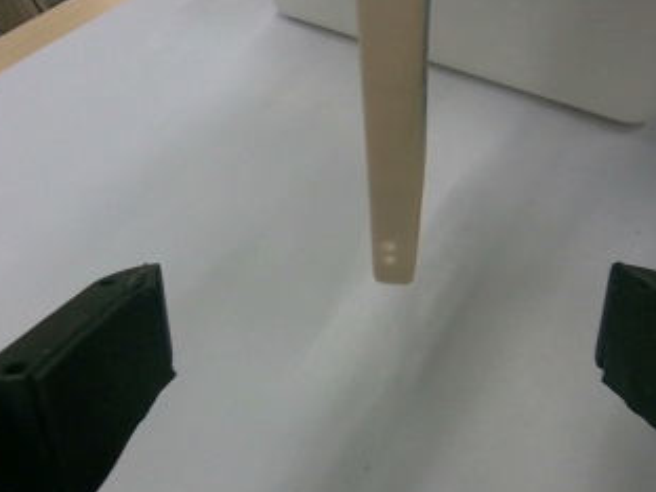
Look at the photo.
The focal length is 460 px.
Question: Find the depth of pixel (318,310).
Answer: 20.0 cm, roughly.

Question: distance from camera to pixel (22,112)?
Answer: The camera is 30.1 cm from pixel (22,112).

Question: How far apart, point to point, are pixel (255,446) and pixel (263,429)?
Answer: That's roughly 0.7 cm.

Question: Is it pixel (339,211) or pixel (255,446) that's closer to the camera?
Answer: Looks like pixel (255,446).

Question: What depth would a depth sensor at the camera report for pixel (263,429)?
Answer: 17.4 cm or so.

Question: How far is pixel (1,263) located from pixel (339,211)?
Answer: It's about 17.1 cm.

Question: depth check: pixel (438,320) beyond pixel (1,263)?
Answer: Nope.

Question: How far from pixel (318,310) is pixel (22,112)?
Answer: The distance is about 24.6 cm.

